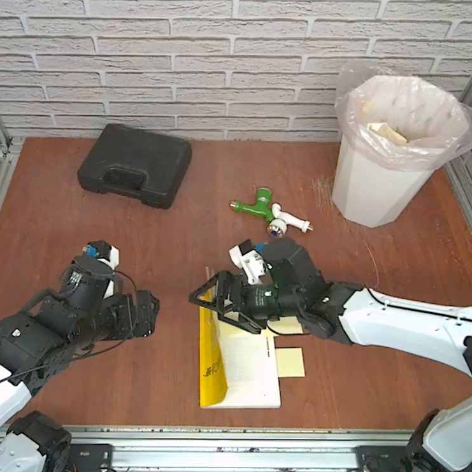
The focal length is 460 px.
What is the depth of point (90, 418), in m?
0.815
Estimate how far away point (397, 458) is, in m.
0.762
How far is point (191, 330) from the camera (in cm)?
90.0
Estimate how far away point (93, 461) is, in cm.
75.7
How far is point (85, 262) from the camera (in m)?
0.603
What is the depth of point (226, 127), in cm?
122.7
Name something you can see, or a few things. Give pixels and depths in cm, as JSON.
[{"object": "green white toy faucet", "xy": [279, 220], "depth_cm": 104.2}, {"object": "black plastic tool case", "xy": [141, 164], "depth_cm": 109.5}, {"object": "pink plastic bin liner", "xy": [431, 138], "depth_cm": 84.0}, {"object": "white trash bin", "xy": [392, 137], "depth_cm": 83.2}]
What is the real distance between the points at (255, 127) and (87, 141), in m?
0.450
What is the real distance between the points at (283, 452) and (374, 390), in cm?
20.4
